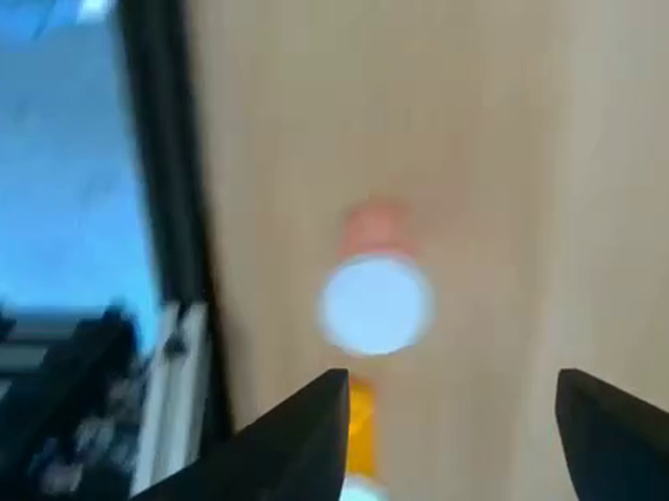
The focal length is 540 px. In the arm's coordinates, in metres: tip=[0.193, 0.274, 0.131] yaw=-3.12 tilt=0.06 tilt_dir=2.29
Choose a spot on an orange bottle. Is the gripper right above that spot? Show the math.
Orange bottle: pixel (374, 299)
Where the gripper would land: (433, 249)
Offset right in the image ≈ -0.019 m
Offset up in the image ≈ 0.008 m, ignoring height (the point only appears below the landing spot because of the viewpoint)
Image right, in the arm's axes = (cos(yaw), sin(yaw)) = (cos(-3.12), sin(-3.12)) = (-1.000, -0.022)
Image up, in the arm's axes = (-sin(yaw), cos(yaw)) = (0.022, -1.000)
Move = offset right × image right + offset up × image up = -0.019 × (-1.000, -0.022) + 0.008 × (0.022, -1.000) = (0.019, -0.008) m
Target = tip + move = (0.193, 0.274) + (0.019, -0.008) = (0.212, 0.266) m
Distance to move = √(0.019² + (-0.008)²) = 0.021 m
Lined up (within 0.02 m)? 0.021 ≥ 0.02, so no
